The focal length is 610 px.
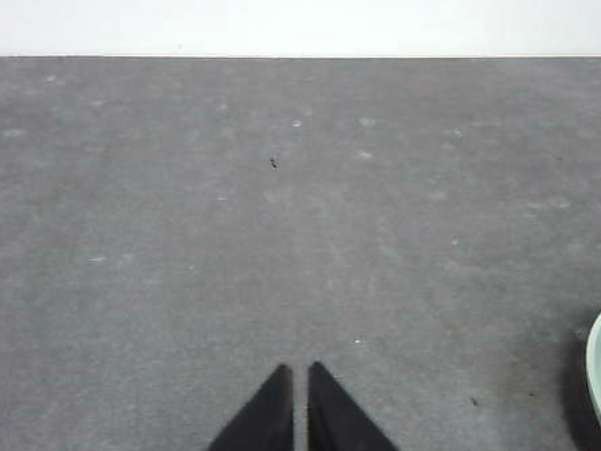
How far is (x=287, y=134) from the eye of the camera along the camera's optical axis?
52.9cm

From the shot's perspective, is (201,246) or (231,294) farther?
(201,246)

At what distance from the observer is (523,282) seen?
35.7 cm

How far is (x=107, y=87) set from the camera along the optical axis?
610 millimetres

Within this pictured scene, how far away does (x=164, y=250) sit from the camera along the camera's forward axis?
372mm

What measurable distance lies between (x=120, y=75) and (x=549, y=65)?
494mm

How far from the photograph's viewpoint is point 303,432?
0.851 ft

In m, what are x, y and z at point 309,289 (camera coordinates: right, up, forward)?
(0.005, -0.036, 0.344)

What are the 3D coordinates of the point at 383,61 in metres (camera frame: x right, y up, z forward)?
(0.097, 0.194, 0.721)

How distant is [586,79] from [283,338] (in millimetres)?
552

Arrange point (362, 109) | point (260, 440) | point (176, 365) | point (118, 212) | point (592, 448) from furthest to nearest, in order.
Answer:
point (362, 109) → point (118, 212) → point (176, 365) → point (592, 448) → point (260, 440)

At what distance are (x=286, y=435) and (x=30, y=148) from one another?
17.70 inches

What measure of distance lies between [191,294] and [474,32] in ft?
1.799

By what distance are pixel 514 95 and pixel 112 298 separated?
479mm

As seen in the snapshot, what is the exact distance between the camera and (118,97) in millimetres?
589

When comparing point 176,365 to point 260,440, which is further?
point 176,365

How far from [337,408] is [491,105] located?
1.846 ft

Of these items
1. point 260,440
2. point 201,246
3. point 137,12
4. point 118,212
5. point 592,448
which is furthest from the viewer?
point 137,12

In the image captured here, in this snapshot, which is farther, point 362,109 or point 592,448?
point 362,109

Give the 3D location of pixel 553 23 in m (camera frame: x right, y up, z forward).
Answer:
(0.303, 0.242, 0.739)

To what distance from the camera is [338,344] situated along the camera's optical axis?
0.306 m

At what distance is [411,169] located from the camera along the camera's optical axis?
48.1 centimetres

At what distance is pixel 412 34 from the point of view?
2.376 feet
